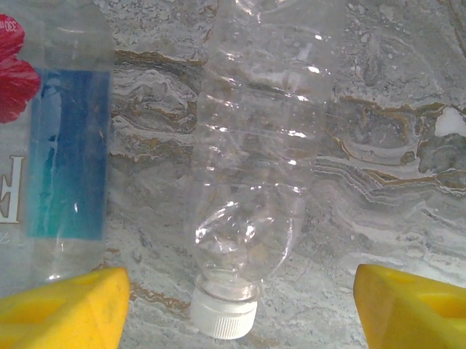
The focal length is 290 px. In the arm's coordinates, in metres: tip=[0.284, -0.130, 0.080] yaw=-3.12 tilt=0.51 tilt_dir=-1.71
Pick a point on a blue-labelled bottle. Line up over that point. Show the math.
Blue-labelled bottle: at (65, 160)
Where the gripper would land: (230, 245)
Error right in the picture ≈ -0.089 m
Error up in the picture ≈ 0.047 m
Picture right, in the arm's axes = (cos(yaw), sin(yaw)) = (cos(-3.12), sin(-3.12)) = (-1.000, -0.022)
Picture up, in the arm's axes = (-sin(yaw), cos(yaw)) = (0.022, -1.000)
Move = error right × picture right + error up × picture up = -0.089 × (-1.000, -0.022) + 0.047 × (0.022, -1.000) = (0.090, -0.045) m
New position = tip + move = (0.284, -0.130) + (0.090, -0.045) = (0.374, -0.175) m
Distance to move = √(0.090² + (-0.045)²) = 0.101 m
Lined up before the move (within 0.02 m)? 0.101 ≥ 0.02, so no
